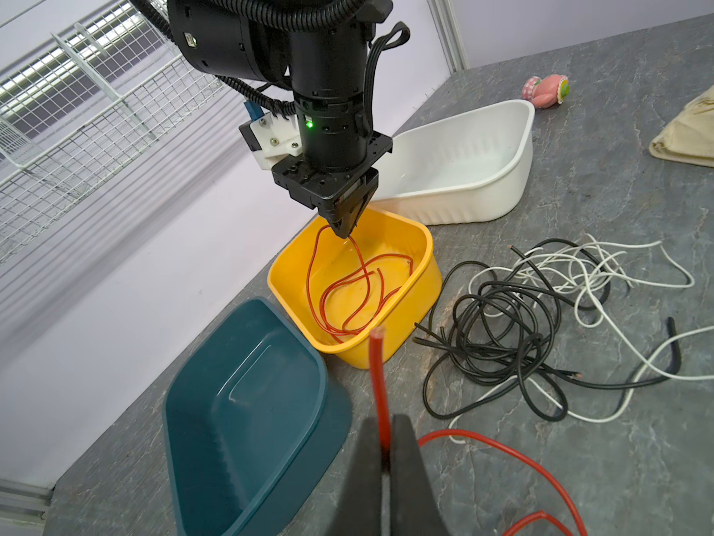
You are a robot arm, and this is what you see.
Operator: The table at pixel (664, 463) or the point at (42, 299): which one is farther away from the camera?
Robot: The point at (42, 299).
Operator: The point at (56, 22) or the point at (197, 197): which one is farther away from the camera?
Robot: The point at (197, 197).
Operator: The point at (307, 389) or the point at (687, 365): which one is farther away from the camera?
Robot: The point at (307, 389).
